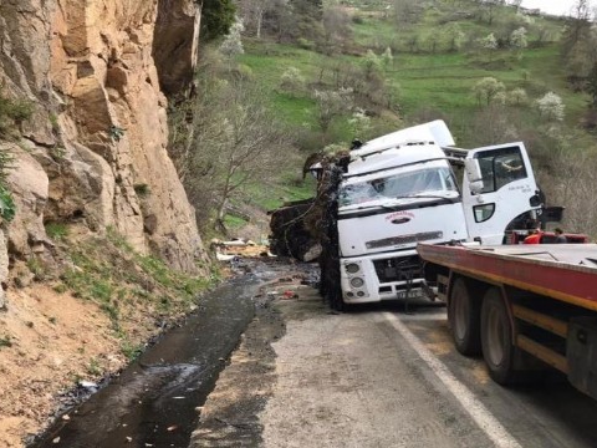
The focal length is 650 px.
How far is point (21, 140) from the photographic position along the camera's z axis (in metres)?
10.5

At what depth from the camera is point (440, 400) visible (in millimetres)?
5963

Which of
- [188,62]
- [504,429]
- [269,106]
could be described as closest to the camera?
[504,429]

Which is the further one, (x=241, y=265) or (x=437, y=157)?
(x=241, y=265)

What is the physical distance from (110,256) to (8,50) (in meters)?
3.87

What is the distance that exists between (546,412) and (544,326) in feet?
2.51

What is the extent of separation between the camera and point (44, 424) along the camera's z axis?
587 cm

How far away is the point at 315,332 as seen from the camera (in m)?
10.0

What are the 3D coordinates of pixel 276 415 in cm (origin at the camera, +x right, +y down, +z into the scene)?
(-20, 173, 590)

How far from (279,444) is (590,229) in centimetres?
2713

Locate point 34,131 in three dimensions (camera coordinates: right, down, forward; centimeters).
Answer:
(-438, -154, 1100)

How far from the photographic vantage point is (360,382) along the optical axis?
268 inches

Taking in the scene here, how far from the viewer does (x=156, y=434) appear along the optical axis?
568 cm

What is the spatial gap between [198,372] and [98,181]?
6.15 metres

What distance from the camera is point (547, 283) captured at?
16.3ft

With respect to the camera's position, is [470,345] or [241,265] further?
[241,265]

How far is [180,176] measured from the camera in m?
26.0

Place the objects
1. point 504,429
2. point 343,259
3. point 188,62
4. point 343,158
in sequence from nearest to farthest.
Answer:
point 504,429 < point 343,259 < point 343,158 < point 188,62

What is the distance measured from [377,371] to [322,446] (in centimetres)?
225

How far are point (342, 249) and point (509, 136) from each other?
45389 millimetres

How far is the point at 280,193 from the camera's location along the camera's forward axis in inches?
2044

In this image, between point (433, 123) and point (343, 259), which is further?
point (433, 123)

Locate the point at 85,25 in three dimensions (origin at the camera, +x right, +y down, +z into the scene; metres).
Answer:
(-4.76, -4.43, 14.76)
